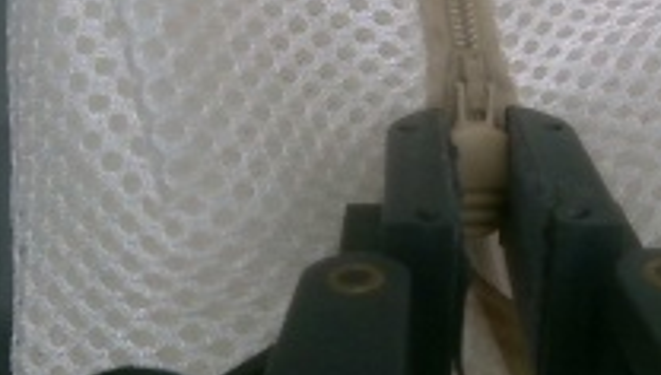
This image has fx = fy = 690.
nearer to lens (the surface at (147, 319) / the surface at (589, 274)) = The surface at (589, 274).
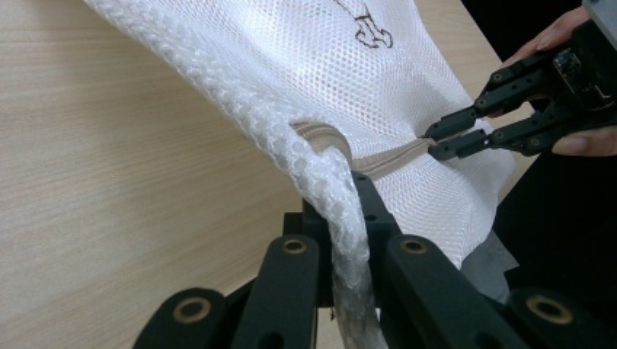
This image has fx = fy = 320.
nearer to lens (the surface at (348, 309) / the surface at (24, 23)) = The surface at (348, 309).
